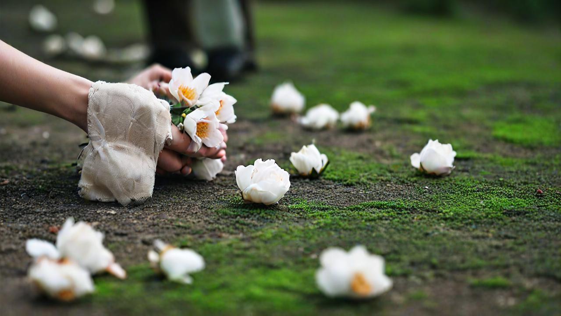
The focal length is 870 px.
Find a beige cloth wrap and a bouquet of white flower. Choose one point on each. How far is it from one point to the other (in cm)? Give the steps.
Beige cloth wrap: pixel (122, 143), depth ≈ 89.8 cm
Bouquet of white flower: pixel (200, 114), depth ≈ 93.0 cm
Offset across the image ≈ 8.3 cm
Depth offset = 93.0 − 89.8 = 3.2 cm
Total distance = √(offset across the image² + depth offset²) = √(8.3² + 3.2²) = 8.9 cm
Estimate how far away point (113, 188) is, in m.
0.896
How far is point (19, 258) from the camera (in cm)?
78.8
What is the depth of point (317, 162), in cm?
99.3
